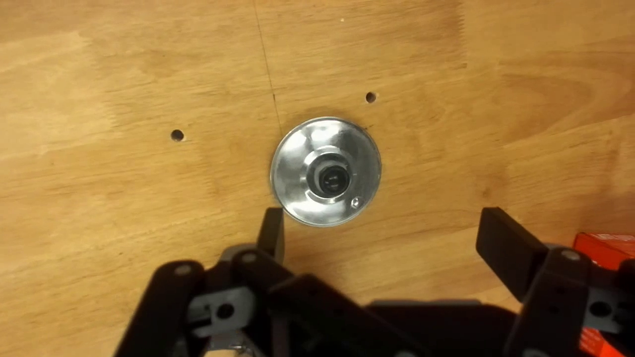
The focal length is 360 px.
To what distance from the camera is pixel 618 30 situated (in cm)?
33.6

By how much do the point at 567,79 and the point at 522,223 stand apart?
144 mm

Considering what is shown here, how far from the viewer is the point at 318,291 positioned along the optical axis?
90 mm

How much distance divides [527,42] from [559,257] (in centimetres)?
27.5

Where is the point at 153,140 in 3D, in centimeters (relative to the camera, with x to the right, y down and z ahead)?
(-12.9, -3.2, 28.5)

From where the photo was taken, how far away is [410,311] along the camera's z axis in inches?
3.70

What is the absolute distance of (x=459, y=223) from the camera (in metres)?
0.358

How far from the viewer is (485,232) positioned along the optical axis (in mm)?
157

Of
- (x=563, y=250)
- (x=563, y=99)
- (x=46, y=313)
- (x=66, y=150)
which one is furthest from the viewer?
(x=563, y=99)

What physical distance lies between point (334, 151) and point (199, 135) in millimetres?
109

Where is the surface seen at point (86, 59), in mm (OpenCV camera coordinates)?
(-167, -87, 262)

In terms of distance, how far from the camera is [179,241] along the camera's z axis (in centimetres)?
30.8

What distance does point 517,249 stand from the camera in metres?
0.132

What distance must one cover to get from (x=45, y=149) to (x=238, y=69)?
0.510 ft

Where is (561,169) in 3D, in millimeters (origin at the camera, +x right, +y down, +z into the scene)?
(243, -11, 364)

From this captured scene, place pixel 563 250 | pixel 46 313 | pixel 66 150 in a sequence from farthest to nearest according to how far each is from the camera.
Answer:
pixel 46 313
pixel 66 150
pixel 563 250

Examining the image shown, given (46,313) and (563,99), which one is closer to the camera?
(46,313)

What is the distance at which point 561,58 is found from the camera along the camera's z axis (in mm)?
333

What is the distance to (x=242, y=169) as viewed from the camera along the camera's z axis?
0.995 ft

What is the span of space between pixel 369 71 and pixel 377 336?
10.31 inches

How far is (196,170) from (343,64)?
0.486 ft

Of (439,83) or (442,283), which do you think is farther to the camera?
(442,283)

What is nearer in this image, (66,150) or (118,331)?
(66,150)
